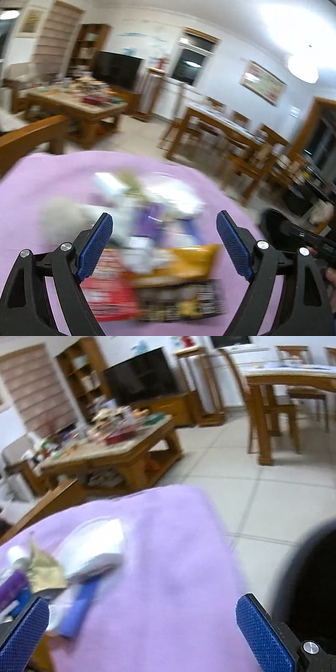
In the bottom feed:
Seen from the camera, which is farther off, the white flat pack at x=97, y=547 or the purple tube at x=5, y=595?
The white flat pack is the farther one.
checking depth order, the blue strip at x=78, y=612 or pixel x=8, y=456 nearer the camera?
The blue strip at x=78, y=612 is the nearer one.
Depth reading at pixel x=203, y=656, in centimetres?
That's 16 cm.
